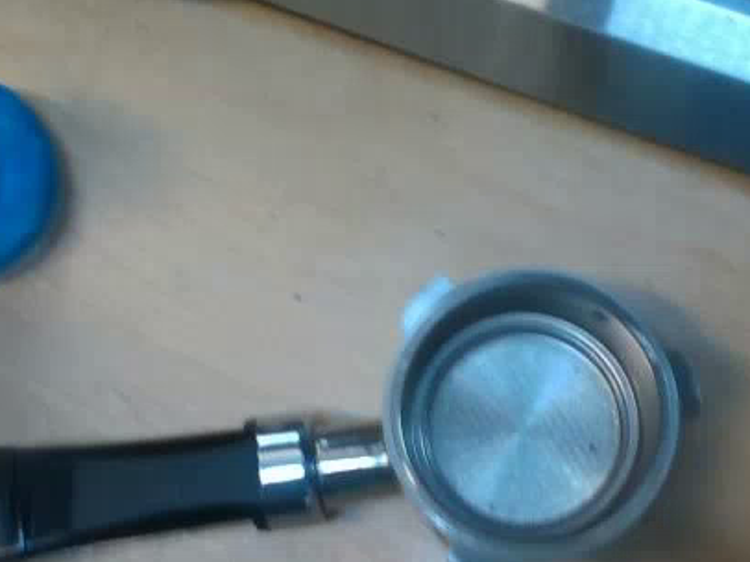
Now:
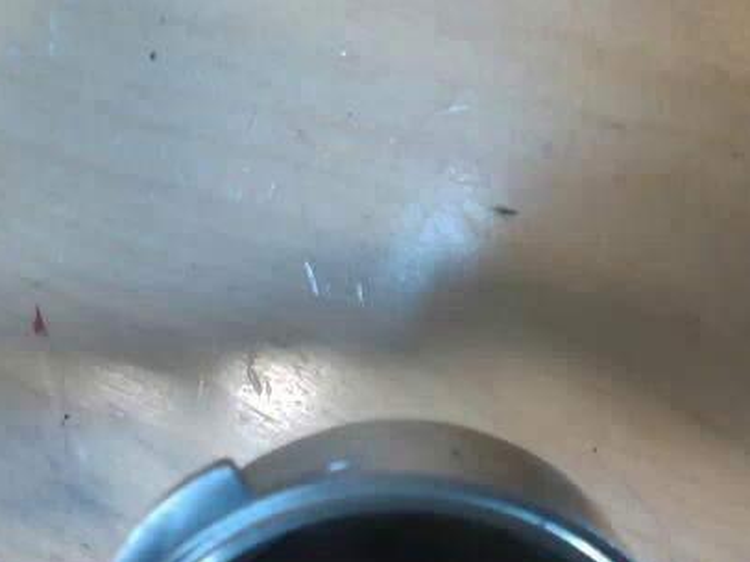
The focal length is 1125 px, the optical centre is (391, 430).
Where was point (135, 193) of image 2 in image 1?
[255, 400]
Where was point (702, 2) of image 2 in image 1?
[746, 312]
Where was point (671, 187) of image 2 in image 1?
[715, 450]
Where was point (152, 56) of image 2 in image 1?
[293, 295]
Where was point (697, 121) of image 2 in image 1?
[738, 400]
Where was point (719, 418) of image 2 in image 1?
out of view
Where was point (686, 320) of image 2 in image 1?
out of view
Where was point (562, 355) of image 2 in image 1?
out of view
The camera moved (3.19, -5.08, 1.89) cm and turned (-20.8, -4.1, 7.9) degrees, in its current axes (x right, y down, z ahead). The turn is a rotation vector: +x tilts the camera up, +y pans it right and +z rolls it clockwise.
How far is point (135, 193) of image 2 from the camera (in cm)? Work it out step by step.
Match in image 1: (255, 400)
Lens distortion: small
Without the rotation = (255, 400) rotated by (20.8, 4.1, -7.9) degrees = (297, -14)
Disparity in y = -14 − 193 = -207 px
Pixels from centre = -14 − 430 = -444 px
Depth = (focal length × move down − pixels from centre × move ahead) ÷ disparity = (1125 × (-5.08) − (-444) × 1.89) ÷ (-207) = (-5715 − (-839.16)) ÷ (-207) = -4875.84 ÷ (-207) = 23.6 cm
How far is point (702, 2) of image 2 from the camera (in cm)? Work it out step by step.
Match in image 1: (746, 312)
Lens distortion: small
Without the rotation = (746, 312) rotated by (20.8, 4.1, -7.9) degrees = (834, -212)
Disparity in y = -212 − 2 = -214 px
Pixels from centre = -212 − 430 = -642 px
Depth = (focal length × move down − pixels from centre × move ahead) ÷ disparity = (1125 × (-5.08) − (-642) × 1.89) ÷ (-214) = (-5715 − (-1213.38)) ÷ (-214) = -4501.62 ÷ (-214) = 21.0 cm
